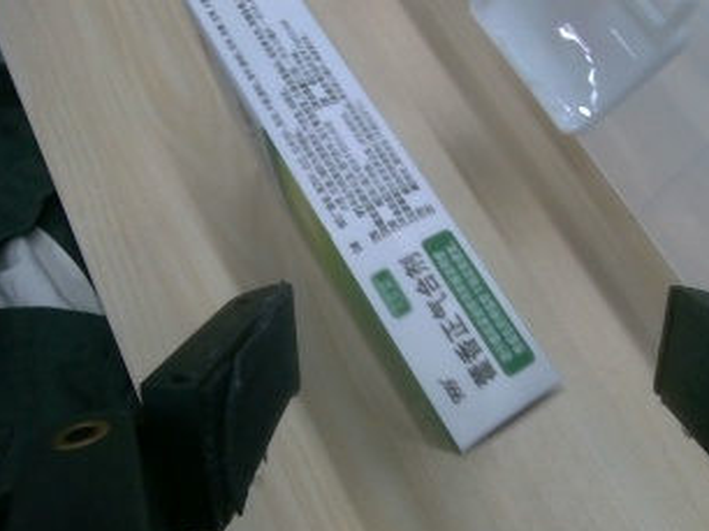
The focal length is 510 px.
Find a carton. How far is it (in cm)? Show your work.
Location: (367, 221)
Edge pixels: (325, 226), (414, 167)
Apparent size = √((414 - 325)² + (226 - 167)²) = 107 px
True size ≈ 2.5 cm
Distance from the camera = focal length × true size / apparent size = 510 × 2.5 / 107 = 11.9 cm
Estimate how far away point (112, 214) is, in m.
0.205
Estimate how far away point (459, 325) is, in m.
0.110
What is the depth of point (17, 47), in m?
0.225
